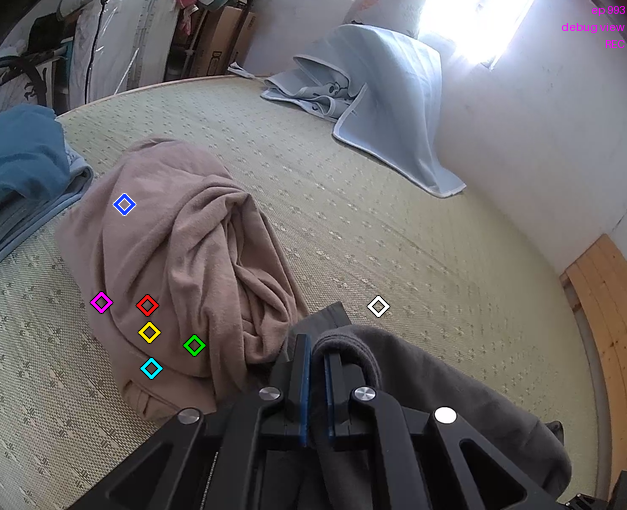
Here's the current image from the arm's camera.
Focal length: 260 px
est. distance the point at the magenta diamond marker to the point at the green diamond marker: 0.073 metres
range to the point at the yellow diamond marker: 0.135 metres
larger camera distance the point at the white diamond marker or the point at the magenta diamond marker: The point at the white diamond marker
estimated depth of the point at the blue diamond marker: 0.149 metres
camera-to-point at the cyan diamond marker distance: 0.134 metres
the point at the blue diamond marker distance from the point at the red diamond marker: 0.077 metres
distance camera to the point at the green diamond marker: 0.142 metres
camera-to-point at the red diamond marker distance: 0.137 metres
